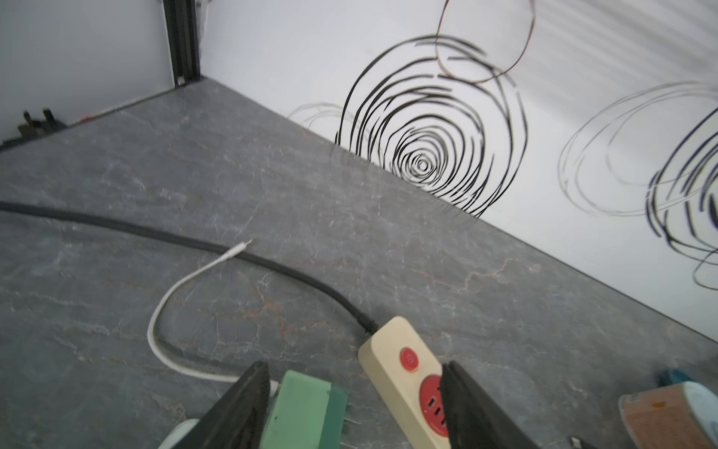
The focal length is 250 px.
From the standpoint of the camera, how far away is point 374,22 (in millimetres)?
359

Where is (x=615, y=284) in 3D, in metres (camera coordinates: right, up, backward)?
(0.508, -0.104, -0.491)

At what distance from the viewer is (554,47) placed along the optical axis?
1.075ft

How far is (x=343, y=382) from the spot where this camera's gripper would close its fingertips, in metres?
0.125

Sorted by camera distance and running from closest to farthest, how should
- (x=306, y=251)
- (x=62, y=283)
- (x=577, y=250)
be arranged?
(x=62, y=283)
(x=306, y=251)
(x=577, y=250)

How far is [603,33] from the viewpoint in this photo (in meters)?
0.308

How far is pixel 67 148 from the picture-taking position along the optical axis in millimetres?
241

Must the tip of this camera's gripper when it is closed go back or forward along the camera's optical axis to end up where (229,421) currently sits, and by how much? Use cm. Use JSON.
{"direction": "back", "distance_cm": 2.9}

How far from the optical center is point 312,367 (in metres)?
0.200

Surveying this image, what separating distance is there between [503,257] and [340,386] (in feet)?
1.050

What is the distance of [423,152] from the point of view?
44.5cm

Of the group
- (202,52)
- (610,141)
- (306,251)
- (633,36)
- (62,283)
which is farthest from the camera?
(202,52)

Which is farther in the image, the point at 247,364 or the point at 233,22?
the point at 233,22

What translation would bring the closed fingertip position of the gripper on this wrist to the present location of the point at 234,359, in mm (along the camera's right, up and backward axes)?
(-90, -40, -89)

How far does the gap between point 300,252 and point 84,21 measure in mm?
355

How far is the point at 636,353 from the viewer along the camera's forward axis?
36.3 centimetres

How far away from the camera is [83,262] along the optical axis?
0.187 m

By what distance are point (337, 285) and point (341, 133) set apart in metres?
0.294

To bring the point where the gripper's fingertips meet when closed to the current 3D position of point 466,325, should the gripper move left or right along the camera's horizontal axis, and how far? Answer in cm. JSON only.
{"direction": "right", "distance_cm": 12.3}

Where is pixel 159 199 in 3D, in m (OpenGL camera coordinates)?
(-0.191, 0.025, -0.242)

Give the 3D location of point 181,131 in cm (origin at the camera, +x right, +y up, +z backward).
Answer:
(-21.6, 11.0, -31.0)

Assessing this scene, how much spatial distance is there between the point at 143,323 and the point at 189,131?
23.3 cm

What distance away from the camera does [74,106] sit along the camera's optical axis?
309 mm

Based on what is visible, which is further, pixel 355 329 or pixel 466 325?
pixel 466 325

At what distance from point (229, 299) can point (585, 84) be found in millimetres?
498

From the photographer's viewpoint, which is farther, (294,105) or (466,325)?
(294,105)

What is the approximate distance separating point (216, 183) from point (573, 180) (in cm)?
53.1
